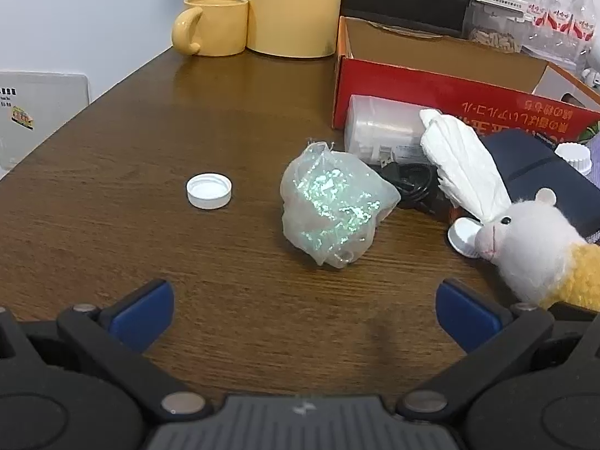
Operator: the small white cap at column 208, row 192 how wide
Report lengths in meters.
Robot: ~0.029m
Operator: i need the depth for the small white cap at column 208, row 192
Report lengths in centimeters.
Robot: ~26.4cm
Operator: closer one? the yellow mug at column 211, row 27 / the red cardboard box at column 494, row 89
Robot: The red cardboard box
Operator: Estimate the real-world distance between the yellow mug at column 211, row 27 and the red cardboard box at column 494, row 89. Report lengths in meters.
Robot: ~0.378m
